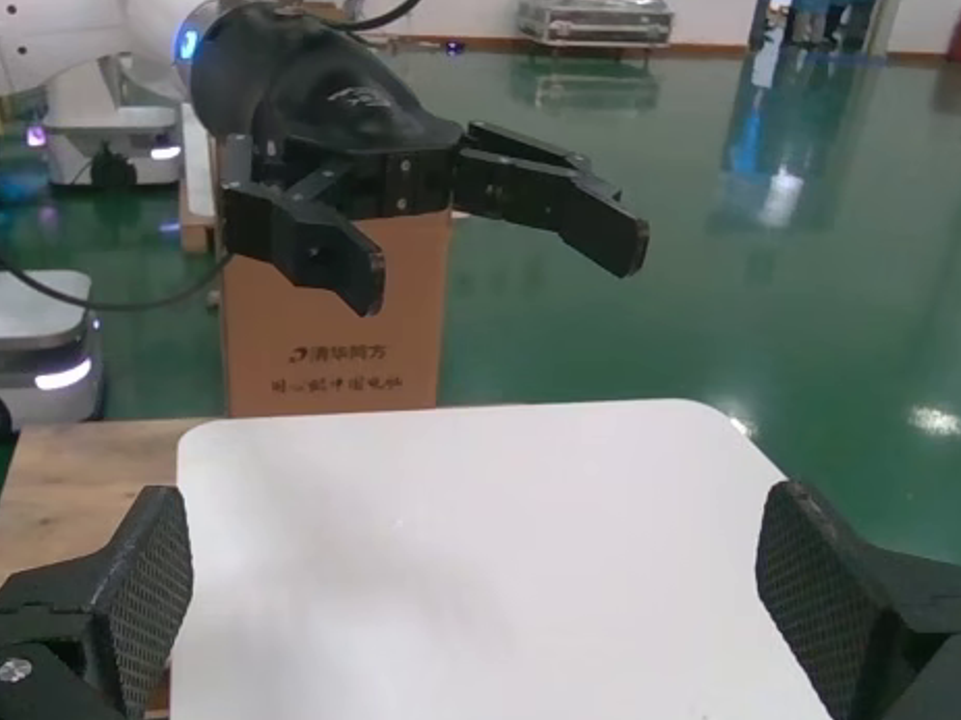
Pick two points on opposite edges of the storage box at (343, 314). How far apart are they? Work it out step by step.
Physical span ≈ 44.8 cm
Edge pixels: (222, 320), (442, 310)
Span in pixels = √((442 − 222)² + (320 − 310)²) = 220 px
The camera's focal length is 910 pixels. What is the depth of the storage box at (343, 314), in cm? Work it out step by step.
Depth = focal length × physical span ÷ span in pixels = 910 × 44.8 ÷ 220 = 185.3 cm
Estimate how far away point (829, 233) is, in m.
4.112
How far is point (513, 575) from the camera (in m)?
0.747
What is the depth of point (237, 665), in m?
0.666
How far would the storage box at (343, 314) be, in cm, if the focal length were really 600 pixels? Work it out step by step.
Depth = focal length × physical span ÷ span in pixels = 600 × 44.8 ÷ 220 = 122.2 cm
